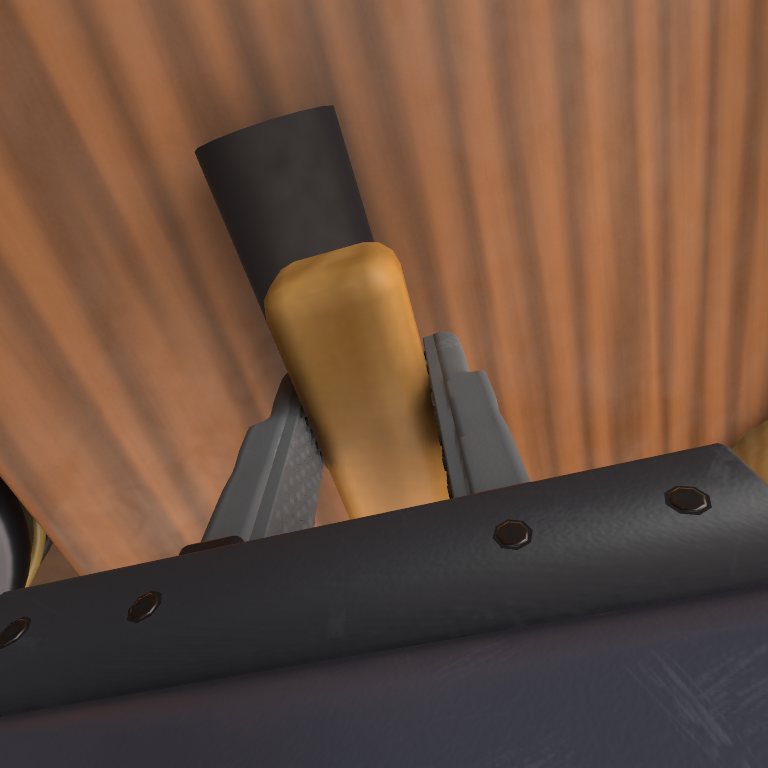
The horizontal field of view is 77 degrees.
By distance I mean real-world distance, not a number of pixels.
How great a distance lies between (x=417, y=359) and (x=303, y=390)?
3.0 centimetres

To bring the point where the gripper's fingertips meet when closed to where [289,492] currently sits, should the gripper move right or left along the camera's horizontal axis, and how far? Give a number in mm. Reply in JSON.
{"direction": "left", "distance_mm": 18}

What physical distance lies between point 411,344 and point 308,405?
0.031 metres

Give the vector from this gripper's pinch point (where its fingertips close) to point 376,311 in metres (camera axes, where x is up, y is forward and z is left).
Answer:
(0.015, -0.045, -0.001)

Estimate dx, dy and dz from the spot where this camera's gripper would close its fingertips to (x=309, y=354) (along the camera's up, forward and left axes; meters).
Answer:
(0.005, -0.040, 0.015)

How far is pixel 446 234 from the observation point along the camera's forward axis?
1.037 feet

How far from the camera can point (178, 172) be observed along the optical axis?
26.4 centimetres

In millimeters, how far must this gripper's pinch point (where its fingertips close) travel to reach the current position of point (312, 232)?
102

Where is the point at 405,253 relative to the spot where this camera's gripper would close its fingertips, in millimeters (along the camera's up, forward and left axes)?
(83, 157, -17)

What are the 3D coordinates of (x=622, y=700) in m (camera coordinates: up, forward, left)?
(-0.027, 0.041, -0.020)

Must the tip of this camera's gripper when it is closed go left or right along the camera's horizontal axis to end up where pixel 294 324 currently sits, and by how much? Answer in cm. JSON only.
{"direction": "left", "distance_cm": 1.8}

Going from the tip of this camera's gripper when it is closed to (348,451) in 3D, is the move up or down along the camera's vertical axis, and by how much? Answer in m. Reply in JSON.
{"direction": "down", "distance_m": 0.020}

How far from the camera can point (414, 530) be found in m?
0.064

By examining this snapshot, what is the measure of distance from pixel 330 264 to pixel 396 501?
0.069 meters

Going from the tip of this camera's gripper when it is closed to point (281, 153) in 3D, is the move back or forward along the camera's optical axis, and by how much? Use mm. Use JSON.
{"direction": "forward", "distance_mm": 54}

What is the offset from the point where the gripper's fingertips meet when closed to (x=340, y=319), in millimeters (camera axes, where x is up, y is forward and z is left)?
(13, -45, 7)

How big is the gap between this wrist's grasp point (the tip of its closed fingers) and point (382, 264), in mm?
52

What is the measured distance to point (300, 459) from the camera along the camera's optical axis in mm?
118

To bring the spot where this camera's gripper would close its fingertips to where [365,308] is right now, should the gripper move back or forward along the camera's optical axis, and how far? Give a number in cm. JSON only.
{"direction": "back", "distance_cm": 4.6}

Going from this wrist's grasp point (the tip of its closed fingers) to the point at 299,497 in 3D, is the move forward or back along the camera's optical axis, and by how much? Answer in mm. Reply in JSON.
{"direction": "back", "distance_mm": 44}
